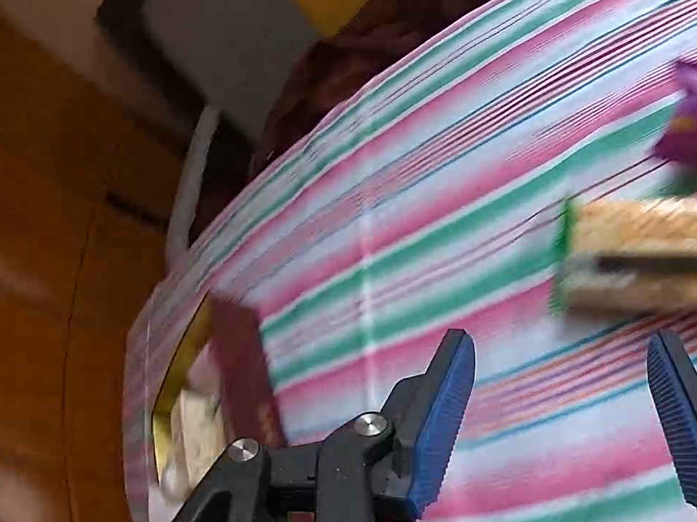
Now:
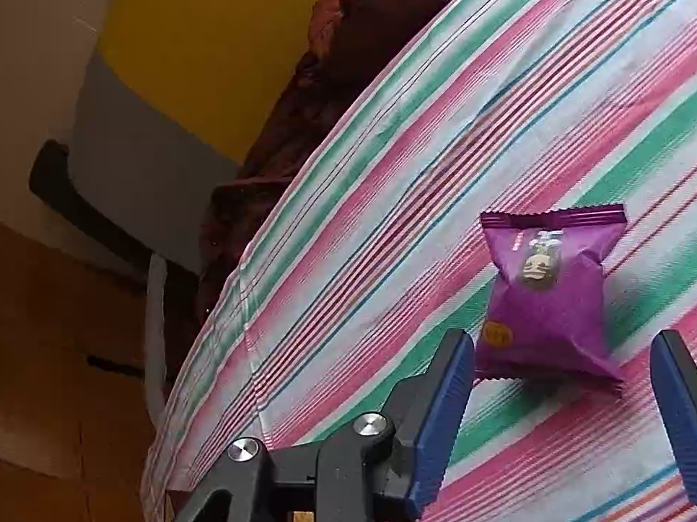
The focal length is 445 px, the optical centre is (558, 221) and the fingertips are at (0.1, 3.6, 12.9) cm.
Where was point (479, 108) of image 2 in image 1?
[659, 3]
